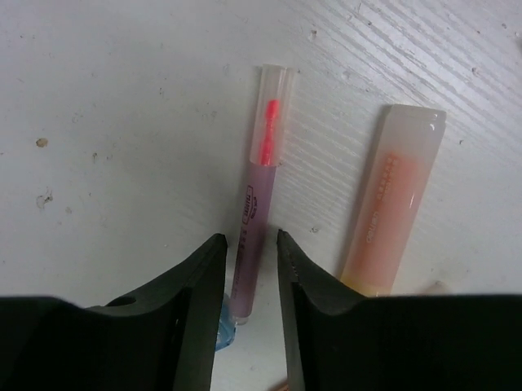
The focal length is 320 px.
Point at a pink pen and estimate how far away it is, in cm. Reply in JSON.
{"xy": [276, 77], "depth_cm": 12.6}
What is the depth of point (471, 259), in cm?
14.7
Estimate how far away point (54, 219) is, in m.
0.15
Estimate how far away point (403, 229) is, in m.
0.13
